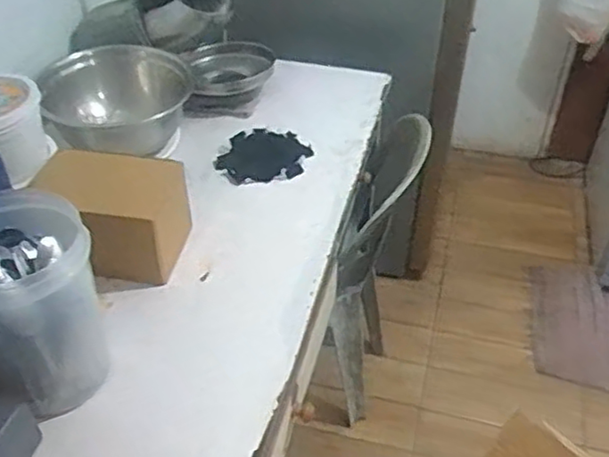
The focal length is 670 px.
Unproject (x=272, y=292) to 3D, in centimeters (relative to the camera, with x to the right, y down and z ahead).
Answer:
(-4.7, 9.2, 97.7)

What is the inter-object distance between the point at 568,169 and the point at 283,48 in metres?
1.474

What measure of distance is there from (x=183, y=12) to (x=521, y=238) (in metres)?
1.508

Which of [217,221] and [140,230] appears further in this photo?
[217,221]

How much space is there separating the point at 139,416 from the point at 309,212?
442mm

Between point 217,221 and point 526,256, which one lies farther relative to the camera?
point 526,256

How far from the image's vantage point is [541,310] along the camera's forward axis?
76.33 inches

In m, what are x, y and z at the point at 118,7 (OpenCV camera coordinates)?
(-0.354, -0.419, 1.280)

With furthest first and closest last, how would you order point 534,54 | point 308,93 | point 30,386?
point 534,54 > point 308,93 > point 30,386

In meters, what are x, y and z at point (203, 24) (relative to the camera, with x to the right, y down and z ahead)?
(-0.190, -0.385, 1.273)

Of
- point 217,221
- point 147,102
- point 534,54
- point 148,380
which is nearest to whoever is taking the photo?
point 148,380

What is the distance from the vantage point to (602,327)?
6.218 ft

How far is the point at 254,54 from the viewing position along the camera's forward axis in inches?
55.91

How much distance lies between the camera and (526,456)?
0.384 metres

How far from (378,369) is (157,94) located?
1016 mm

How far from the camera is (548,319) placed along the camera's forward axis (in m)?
1.920

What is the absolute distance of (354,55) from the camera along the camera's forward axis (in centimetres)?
159.5

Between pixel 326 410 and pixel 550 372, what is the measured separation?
621 mm

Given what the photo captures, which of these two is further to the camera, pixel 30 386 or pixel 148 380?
pixel 148 380

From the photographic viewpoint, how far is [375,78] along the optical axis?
1464 mm

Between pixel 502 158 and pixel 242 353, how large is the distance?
1.880 m

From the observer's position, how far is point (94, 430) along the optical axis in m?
0.834

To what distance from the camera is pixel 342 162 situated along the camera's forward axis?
3.960 feet
